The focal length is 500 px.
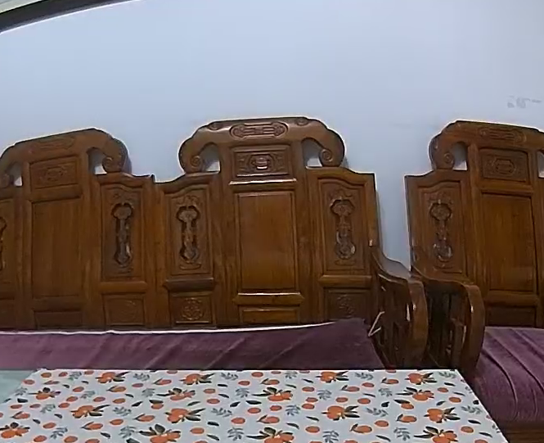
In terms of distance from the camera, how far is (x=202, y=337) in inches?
55.43

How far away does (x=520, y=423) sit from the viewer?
93.2 cm

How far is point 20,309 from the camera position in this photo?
1.578m

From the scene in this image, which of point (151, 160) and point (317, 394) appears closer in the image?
point (317, 394)

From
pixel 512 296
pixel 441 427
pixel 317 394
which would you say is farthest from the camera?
pixel 512 296

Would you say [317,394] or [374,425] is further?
[317,394]

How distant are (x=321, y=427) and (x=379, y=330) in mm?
687

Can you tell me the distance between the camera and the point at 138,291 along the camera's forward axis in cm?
156.7

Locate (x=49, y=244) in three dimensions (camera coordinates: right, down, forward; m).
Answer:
(-0.755, 0.058, 1.614)

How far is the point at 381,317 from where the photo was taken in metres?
1.349

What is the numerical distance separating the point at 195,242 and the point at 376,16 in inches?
38.84

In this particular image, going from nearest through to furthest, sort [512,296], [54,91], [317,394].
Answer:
[317,394] < [512,296] < [54,91]

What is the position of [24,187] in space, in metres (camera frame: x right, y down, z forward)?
(-0.860, -0.155, 1.642)

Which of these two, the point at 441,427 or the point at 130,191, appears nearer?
the point at 441,427

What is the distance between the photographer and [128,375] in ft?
2.931

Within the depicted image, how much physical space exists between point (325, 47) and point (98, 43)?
0.762 metres

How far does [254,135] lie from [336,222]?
0.373 m

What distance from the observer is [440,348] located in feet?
3.743

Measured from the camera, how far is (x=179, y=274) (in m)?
1.573

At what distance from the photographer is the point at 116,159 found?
163.7cm

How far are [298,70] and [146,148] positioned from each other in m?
0.568

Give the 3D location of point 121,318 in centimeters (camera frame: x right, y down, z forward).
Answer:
(-48.5, 30.9, 155.4)

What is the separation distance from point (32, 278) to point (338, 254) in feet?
3.383
